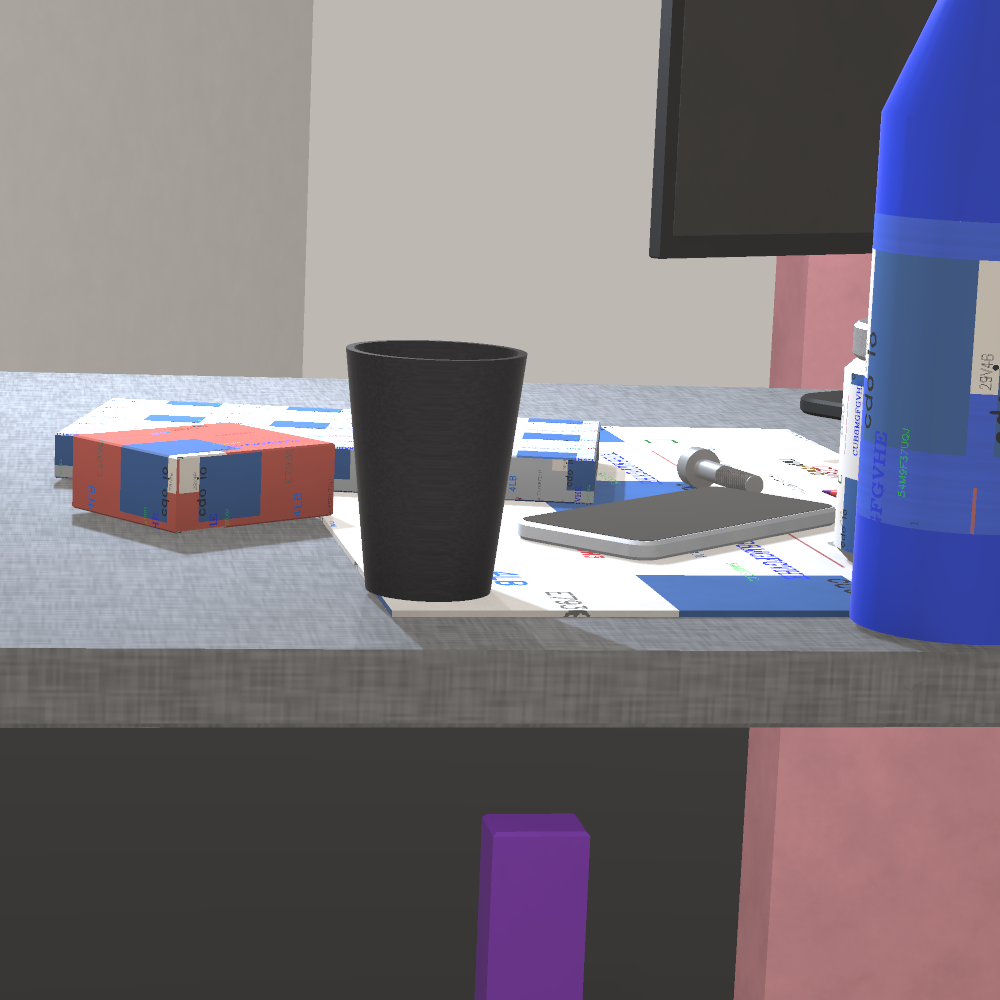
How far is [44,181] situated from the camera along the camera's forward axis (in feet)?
16.59

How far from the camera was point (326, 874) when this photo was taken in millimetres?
3233

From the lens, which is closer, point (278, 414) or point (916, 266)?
point (916, 266)

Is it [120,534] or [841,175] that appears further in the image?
[841,175]

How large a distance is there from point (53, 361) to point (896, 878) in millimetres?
2953

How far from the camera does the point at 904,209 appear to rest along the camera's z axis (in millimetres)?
945

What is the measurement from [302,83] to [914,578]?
17.257 ft

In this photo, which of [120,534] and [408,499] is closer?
[408,499]

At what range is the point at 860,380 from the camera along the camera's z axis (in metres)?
1.08

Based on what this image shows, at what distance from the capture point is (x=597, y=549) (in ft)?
3.60

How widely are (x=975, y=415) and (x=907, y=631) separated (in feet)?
0.27

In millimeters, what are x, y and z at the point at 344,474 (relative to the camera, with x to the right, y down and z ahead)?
(-71, -12, 1225)

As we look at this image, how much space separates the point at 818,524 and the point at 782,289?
1.36 m

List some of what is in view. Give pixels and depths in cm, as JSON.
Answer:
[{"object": "bolt", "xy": [710, 472], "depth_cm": 126.3}, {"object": "box", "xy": [202, 476], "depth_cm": 111.1}]

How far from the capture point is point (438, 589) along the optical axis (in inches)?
38.90

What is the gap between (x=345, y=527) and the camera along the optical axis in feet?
3.73

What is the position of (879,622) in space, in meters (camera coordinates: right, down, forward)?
(0.137, 0.044, 0.968)

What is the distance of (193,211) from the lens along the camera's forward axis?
564.3 cm
